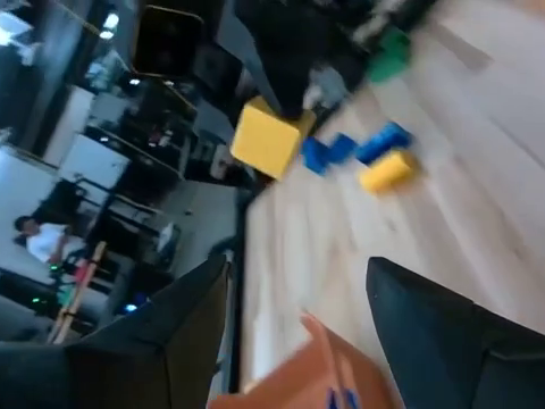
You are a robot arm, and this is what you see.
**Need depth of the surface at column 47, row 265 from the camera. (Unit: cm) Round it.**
It's 384 cm away.

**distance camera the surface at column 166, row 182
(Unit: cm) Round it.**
The surface at column 166, row 182 sits about 496 cm away.

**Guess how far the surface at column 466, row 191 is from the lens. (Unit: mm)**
I'd say 359 mm.

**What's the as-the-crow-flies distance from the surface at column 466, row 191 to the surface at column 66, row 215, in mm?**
It comes to 4669 mm.

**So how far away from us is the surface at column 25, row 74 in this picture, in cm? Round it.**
Close to 420 cm.

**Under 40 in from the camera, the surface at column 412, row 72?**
Yes.

